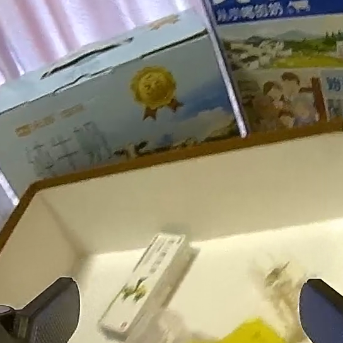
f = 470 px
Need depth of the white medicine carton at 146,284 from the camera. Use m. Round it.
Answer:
0.45 m.
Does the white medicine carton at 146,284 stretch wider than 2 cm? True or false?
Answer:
True.
